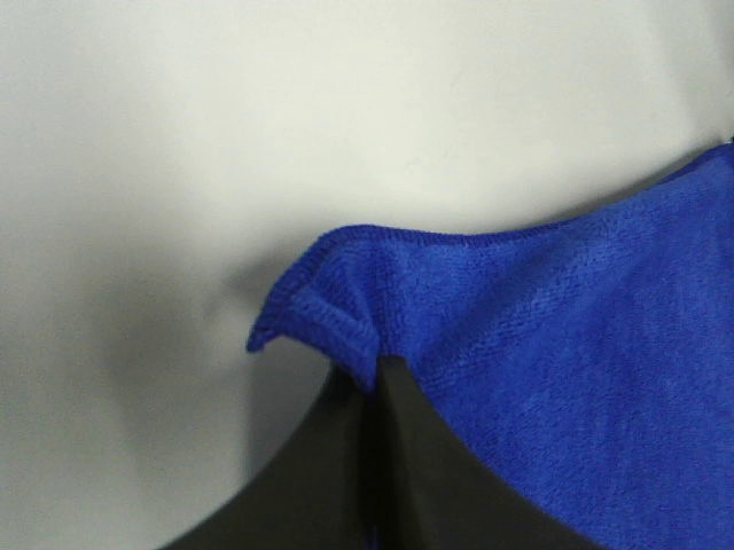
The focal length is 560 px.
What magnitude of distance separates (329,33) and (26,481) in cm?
15.2

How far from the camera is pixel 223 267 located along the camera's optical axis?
6.22 inches

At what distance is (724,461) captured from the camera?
0.234 m

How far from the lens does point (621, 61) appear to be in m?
0.273

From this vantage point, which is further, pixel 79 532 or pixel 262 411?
pixel 262 411

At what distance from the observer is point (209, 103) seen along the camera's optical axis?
163 millimetres

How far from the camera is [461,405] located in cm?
17.8

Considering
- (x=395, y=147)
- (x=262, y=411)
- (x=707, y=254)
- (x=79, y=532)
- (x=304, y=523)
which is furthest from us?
(x=707, y=254)

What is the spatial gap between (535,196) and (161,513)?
0.559 feet

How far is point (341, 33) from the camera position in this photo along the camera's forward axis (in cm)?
19.1

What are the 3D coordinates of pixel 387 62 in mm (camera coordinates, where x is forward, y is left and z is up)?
(199, -8, 66)

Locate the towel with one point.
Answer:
(344, 311)

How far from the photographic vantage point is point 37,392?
13.2 centimetres

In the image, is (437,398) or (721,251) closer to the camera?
(437,398)

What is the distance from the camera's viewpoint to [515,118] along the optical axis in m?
0.229

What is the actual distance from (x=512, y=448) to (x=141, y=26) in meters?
0.170

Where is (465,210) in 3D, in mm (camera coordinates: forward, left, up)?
(207, -37, 15)

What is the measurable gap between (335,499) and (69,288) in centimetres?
9.9
